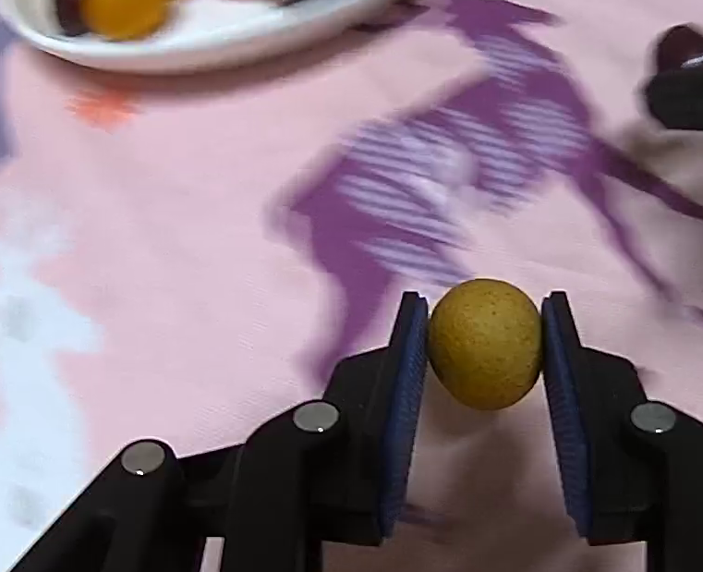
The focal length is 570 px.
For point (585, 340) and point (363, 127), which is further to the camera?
point (363, 127)

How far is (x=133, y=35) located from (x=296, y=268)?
0.455ft

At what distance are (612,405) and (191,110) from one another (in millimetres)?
194

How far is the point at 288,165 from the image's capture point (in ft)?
0.665

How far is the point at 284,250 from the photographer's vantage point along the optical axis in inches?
7.39

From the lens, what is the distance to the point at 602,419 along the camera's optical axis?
0.255ft

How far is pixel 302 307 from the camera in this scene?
0.587ft

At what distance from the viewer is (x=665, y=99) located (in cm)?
13.4

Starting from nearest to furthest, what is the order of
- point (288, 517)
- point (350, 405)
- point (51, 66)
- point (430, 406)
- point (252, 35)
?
point (288, 517), point (350, 405), point (430, 406), point (252, 35), point (51, 66)

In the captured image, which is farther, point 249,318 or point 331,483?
point 249,318

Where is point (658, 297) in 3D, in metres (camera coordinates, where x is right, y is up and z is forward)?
(0.100, -0.007, 0.169)

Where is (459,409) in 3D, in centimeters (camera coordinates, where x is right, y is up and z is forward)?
(3.0, -3.6, 16.1)

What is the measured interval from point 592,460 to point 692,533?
0.020 m

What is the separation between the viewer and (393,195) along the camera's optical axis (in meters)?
0.195

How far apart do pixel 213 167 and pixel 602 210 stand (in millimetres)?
142

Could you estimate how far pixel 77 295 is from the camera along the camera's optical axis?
18.4cm

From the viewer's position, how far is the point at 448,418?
0.160 meters

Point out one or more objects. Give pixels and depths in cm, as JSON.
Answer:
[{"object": "yellow-brown fruit", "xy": [486, 345], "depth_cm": 10.6}]
